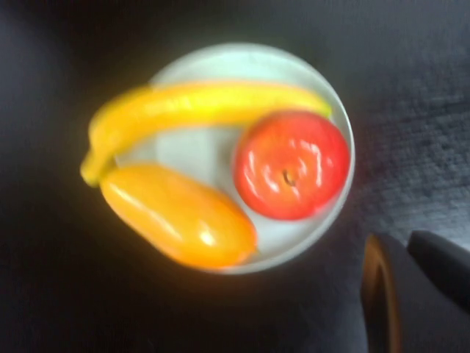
Prompt: How far should the jaws open to grab the oval fruit at (189, 220) in centimeters?
Response: 5.7 cm

Prompt: Depth of the banana at (145, 110) from the viewer in centimeters?
Response: 33.0 cm

Prompt: How long is the oval fruit at (189, 220) at its longest point in centimeters?
Response: 11.7 cm

